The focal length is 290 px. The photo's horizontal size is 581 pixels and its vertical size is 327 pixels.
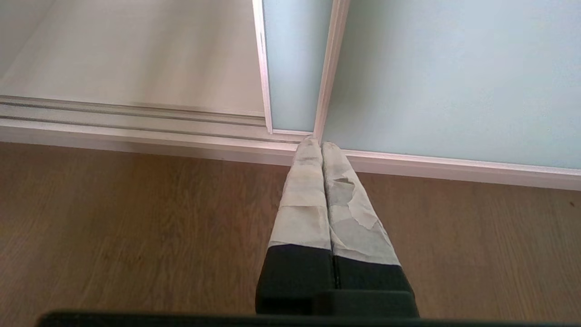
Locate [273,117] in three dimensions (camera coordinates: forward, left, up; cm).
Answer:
(69.4, 4.7, 11.1)

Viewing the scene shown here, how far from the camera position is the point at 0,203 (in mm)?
730

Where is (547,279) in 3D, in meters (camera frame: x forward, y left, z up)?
(0.723, -0.626, -0.283)

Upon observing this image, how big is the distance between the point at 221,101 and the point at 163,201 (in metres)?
0.302

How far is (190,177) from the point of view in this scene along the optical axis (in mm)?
781

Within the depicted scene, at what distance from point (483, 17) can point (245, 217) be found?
1.998 ft

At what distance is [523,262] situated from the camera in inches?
28.99

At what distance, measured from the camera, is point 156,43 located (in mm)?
878

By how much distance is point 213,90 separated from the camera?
31.97 inches

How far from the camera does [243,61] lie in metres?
0.860

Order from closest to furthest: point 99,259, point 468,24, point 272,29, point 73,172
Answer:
1. point 468,24
2. point 272,29
3. point 99,259
4. point 73,172

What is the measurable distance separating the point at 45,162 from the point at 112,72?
30.3 cm

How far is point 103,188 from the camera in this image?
758mm

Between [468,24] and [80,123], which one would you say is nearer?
[468,24]

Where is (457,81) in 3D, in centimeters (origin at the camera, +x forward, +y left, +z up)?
(48.5, -27.1, 13.8)

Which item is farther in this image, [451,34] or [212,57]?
[212,57]

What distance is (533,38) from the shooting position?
0.403 metres

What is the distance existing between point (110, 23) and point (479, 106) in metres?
1.043

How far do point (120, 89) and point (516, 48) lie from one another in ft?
2.899

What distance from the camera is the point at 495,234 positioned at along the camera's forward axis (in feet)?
2.504

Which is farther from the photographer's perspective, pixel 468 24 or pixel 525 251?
pixel 525 251

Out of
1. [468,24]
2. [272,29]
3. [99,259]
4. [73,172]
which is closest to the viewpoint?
[468,24]

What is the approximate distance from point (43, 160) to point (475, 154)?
1.114 metres
